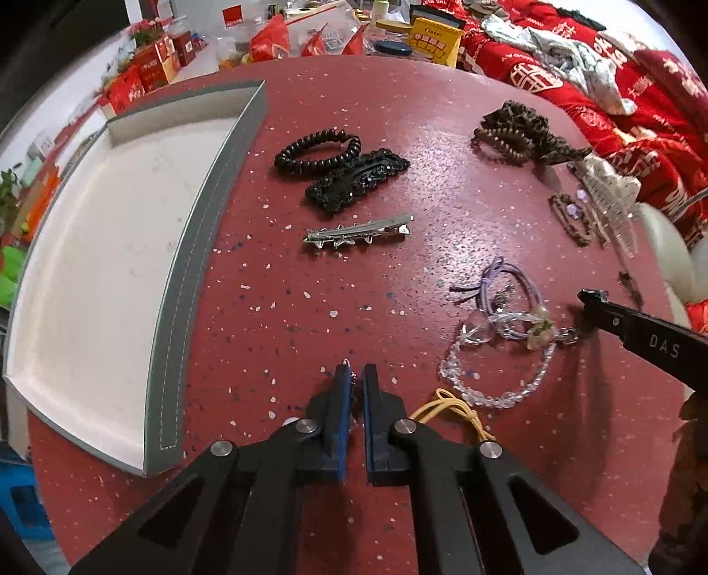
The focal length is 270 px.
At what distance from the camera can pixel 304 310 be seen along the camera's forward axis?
142 millimetres

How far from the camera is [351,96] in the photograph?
22.0 centimetres

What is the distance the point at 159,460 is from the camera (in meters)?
0.086

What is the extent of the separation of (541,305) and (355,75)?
0.312m

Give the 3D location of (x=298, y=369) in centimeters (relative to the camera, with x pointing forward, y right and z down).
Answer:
(13.1, -2.9, 3.3)

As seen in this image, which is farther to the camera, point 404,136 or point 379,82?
point 379,82

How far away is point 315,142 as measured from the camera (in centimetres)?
17.8

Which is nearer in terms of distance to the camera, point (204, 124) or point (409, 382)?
point (409, 382)

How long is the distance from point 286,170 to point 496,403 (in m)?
0.197

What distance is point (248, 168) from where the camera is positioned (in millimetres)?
174

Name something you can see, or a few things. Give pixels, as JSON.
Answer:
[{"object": "white stud", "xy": [353, 379]}, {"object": "black coil tie", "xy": [317, 148]}, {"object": "clear bead bracelet", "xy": [496, 381]}]

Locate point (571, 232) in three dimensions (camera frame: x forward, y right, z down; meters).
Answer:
(0.184, 0.193, -0.063)

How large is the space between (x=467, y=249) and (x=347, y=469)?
14.8 centimetres

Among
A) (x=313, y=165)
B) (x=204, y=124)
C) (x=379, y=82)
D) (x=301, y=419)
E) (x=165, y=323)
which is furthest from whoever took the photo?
(x=379, y=82)

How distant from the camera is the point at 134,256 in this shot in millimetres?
139

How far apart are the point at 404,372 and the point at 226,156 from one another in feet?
0.557

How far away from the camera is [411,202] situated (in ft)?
0.567

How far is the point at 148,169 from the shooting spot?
0.166 m
